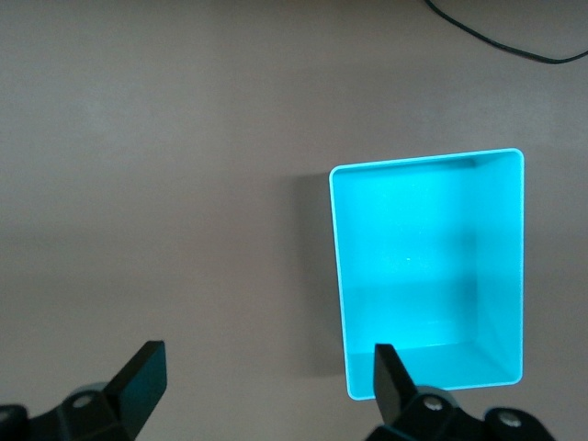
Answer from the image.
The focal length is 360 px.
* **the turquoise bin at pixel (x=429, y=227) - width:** 25cm
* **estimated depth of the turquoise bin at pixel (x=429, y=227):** 54cm
